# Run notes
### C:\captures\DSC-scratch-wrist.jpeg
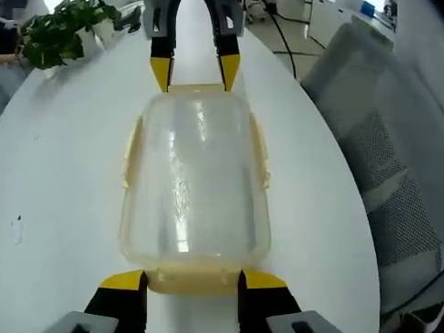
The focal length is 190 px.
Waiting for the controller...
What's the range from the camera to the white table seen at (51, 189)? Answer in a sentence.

The distance from the camera to the white table seen at (51, 189) comes out to 9.2 inches.

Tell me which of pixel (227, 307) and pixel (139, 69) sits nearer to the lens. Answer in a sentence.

Depth-wise, of pixel (227, 307) and pixel (139, 69), the nearer is pixel (227, 307).

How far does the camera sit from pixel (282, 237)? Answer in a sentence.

The range from the camera to pixel (282, 237) is 7.7 inches.

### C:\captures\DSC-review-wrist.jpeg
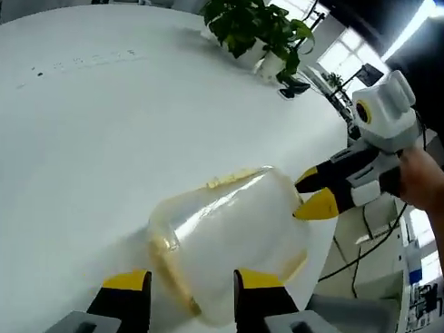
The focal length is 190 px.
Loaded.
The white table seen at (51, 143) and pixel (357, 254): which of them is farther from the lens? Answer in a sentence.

Given the white table seen at (51, 143) and pixel (357, 254), the farther one from the lens is pixel (357, 254).

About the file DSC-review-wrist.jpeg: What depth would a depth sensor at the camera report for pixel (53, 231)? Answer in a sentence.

Along the camera's viewing axis, pixel (53, 231) is 4.8 inches out.

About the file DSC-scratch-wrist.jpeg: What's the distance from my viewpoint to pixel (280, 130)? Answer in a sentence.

The depth of pixel (280, 130) is 10.6 inches.

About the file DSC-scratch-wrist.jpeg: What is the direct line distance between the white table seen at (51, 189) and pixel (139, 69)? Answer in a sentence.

The white table seen at (51, 189) and pixel (139, 69) sit about 12.7 inches from each other.

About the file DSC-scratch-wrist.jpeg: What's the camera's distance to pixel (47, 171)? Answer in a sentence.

Along the camera's viewing axis, pixel (47, 171) is 10.0 inches out.

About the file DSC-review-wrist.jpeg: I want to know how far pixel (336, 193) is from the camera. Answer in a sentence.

The distance from the camera to pixel (336, 193) is 6.7 inches.

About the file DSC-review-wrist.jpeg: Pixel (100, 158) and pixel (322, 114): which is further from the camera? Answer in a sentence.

Looking at pixel (100, 158) and pixel (322, 114), the one further back is pixel (322, 114).

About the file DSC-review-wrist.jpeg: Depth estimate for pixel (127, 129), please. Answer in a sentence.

The photo places pixel (127, 129) at a depth of 8.9 inches.

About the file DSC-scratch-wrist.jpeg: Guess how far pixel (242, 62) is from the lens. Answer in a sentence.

Pixel (242, 62) sits 14.4 inches from the camera.

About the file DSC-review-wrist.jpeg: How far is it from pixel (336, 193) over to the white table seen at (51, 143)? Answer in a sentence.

Going straight from pixel (336, 193) to the white table seen at (51, 143) covers 12.6 inches.

